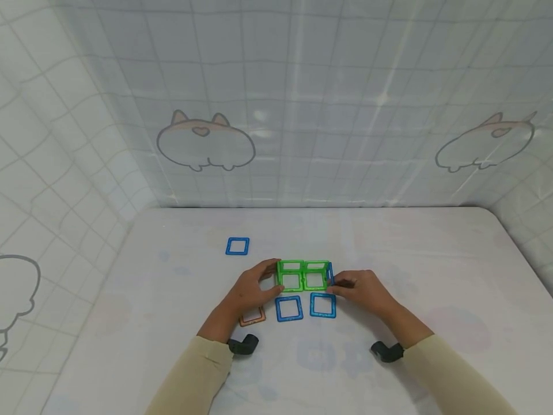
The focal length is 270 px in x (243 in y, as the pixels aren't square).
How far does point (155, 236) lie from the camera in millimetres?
716

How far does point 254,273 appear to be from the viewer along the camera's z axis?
22.16 inches

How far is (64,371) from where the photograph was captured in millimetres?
519

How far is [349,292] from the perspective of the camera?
1.749 ft

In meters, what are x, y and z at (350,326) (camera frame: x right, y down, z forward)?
(0.153, 0.271, 0.546)

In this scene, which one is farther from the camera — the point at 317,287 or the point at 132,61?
the point at 317,287

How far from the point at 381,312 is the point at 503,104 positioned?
0.483 metres

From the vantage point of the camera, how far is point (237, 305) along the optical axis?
0.521 meters

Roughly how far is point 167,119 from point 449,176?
0.669 metres

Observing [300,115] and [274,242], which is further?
[274,242]

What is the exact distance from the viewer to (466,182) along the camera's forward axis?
682 millimetres

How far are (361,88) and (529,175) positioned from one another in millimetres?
487

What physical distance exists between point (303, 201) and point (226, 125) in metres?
0.322

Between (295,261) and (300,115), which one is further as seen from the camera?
(295,261)

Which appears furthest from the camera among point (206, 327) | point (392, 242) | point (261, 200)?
point (261, 200)

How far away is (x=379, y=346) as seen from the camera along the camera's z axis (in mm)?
500

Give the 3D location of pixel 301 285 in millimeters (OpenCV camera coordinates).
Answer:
(58, 196, 606)

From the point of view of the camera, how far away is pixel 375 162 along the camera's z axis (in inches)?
23.93

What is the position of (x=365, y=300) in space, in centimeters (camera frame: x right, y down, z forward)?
(16.9, 19.6, 50.6)

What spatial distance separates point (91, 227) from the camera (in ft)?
1.866

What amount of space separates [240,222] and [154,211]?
0.259 m

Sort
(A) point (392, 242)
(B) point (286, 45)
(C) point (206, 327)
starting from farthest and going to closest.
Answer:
(A) point (392, 242)
(C) point (206, 327)
(B) point (286, 45)

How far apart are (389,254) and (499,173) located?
1.151 feet
